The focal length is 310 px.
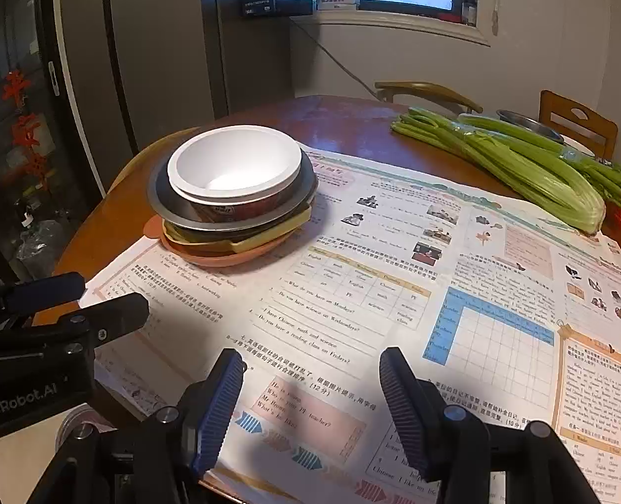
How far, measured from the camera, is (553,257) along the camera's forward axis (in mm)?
258

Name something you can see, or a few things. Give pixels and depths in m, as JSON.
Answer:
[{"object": "white bowl", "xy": [233, 167], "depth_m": 0.268}, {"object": "orange plate", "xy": [217, 256], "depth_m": 0.232}, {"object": "metal bowl", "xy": [527, 121], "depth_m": 0.526}]

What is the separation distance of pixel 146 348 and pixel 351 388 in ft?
0.487

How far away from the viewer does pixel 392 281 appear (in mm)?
239

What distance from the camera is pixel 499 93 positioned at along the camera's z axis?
105.8cm

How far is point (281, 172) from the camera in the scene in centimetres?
22.2

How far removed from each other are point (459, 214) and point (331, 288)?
183 millimetres

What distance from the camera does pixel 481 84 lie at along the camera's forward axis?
3.517 feet

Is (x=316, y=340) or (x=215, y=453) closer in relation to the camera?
(x=215, y=453)

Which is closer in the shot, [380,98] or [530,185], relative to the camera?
[530,185]

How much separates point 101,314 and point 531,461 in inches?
6.39

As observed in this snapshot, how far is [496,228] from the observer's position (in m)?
0.290

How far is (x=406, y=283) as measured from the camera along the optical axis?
0.237 meters

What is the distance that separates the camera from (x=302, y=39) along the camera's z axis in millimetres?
1217

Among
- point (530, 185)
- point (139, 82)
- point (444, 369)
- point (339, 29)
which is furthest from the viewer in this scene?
point (339, 29)

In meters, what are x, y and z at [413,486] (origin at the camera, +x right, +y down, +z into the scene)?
(0.056, 0.127, 0.122)

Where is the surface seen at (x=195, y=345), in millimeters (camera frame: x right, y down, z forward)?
(-81, 65, 197)

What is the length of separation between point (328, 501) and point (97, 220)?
401 millimetres
